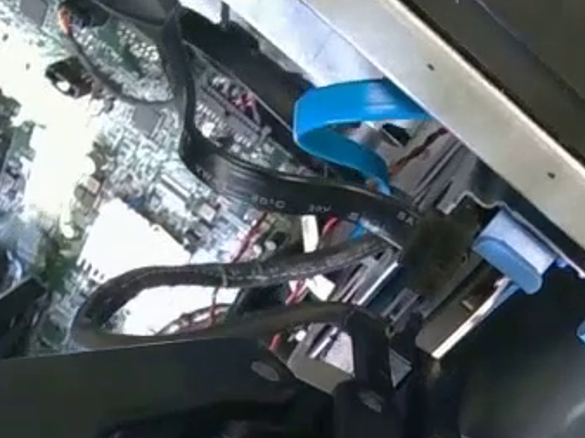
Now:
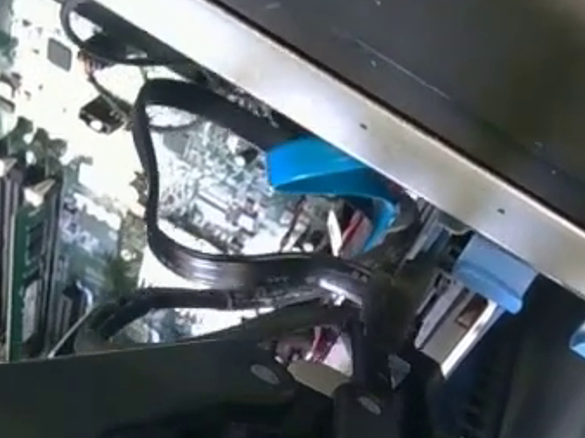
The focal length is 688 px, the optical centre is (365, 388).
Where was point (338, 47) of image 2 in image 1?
out of view
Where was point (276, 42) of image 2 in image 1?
out of view
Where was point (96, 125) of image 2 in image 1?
[63, 86]
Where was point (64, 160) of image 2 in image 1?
[16, 121]
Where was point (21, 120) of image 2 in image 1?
out of view
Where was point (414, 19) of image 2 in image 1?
out of view
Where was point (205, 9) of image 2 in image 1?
out of view
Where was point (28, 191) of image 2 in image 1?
out of view
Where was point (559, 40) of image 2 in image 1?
out of view
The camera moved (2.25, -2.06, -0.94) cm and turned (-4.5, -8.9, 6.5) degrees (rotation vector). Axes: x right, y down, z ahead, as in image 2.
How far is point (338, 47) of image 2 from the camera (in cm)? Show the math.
In image 1: out of view, so can't triangulate
Depth by eye ≈ 11.3 cm
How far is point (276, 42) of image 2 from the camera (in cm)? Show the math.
In image 1: out of view, so can't triangulate
Depth by eye ≈ 11.6 cm
